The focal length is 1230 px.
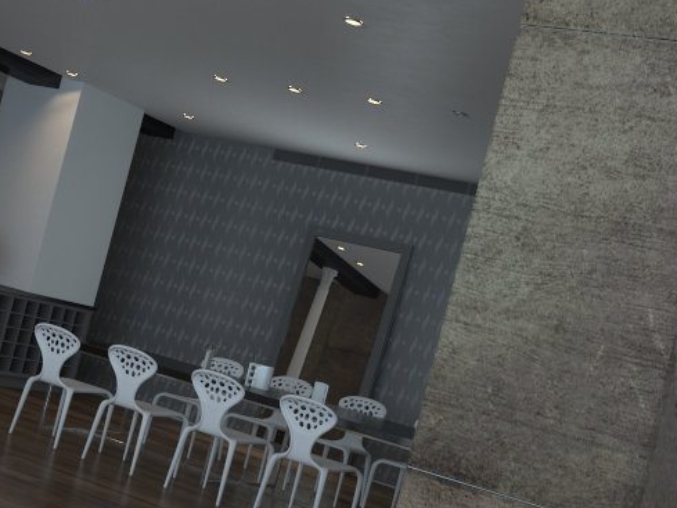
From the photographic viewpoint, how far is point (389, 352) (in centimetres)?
1180

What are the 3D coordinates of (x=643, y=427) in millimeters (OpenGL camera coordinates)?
(611, -347, -2427)

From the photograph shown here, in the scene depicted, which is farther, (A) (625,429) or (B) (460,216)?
(B) (460,216)

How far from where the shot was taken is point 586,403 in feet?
8.18

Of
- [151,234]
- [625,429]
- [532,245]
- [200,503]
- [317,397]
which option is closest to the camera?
[625,429]

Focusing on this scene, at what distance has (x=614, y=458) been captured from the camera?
2444 mm

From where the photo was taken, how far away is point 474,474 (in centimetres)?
258

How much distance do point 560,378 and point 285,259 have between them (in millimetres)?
10094

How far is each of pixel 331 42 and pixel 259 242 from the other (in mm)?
5300

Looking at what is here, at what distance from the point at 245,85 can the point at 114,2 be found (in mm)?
1842

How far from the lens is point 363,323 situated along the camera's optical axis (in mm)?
11900

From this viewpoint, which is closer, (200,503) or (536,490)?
(536,490)

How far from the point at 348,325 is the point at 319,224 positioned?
3.75ft

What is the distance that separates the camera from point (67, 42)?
10.0 meters

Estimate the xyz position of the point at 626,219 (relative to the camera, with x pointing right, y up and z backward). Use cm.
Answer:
(60, 7, -253)

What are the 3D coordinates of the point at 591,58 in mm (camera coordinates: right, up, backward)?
(542, 416, -2632)

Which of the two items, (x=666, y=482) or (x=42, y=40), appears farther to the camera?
(x=42, y=40)

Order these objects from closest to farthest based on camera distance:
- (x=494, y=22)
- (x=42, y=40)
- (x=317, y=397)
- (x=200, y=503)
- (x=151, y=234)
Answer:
(x=494, y=22), (x=200, y=503), (x=317, y=397), (x=42, y=40), (x=151, y=234)

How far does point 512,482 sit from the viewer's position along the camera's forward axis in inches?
99.9

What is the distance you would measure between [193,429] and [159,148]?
6.08m

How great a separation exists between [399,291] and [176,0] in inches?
190

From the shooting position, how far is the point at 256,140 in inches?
499

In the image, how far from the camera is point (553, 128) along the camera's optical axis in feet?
8.68
